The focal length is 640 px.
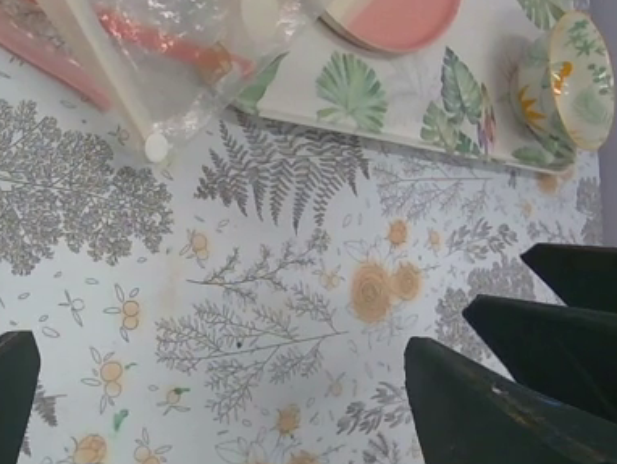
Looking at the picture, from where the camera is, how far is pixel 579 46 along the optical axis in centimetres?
62.9

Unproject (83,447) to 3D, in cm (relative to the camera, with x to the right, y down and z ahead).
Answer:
(-12.0, 11.5, 32.0)

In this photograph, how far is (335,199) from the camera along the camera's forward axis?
0.464m

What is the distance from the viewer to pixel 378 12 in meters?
0.490

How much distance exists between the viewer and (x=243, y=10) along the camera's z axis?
1.158 ft

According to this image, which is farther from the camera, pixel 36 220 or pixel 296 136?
pixel 296 136

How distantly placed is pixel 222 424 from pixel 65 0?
0.251 m

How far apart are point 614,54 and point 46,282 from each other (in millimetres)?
702

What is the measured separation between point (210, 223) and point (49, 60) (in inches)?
5.17

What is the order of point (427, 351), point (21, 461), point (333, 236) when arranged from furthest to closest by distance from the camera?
point (333, 236), point (21, 461), point (427, 351)

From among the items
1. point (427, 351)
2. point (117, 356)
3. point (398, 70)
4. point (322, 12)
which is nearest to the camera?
point (427, 351)

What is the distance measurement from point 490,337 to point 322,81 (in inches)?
9.90

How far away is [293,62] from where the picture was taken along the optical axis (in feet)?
1.447

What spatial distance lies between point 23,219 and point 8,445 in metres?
0.212

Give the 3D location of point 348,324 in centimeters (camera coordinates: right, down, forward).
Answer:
(2.8, 6.7, 46.1)

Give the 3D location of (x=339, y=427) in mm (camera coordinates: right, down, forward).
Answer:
(22, 138, 447)

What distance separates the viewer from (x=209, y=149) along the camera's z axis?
394mm

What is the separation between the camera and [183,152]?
381mm

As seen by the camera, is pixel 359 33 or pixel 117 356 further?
pixel 359 33

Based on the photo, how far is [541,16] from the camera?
66.8 cm

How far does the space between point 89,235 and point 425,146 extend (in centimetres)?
28.3

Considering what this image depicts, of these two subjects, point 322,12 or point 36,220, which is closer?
point 36,220

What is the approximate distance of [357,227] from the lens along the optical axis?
47.7 cm
